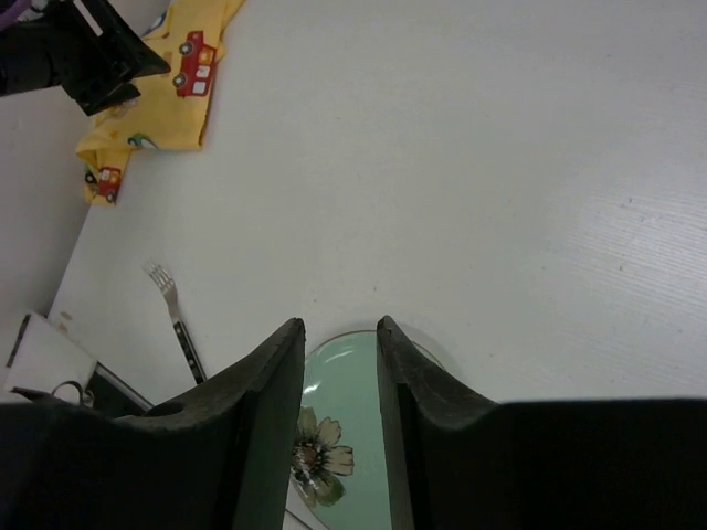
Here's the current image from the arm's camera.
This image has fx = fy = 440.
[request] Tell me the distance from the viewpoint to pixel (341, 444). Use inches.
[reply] 17.3 inches.
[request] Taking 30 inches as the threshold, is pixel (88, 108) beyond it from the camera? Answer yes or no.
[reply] No.
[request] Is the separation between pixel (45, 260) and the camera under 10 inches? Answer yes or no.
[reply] No.
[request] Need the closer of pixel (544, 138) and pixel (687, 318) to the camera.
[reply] Pixel (687, 318).
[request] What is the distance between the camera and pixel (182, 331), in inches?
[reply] 21.9 inches.
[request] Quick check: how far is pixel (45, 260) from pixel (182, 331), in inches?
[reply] 13.0 inches.
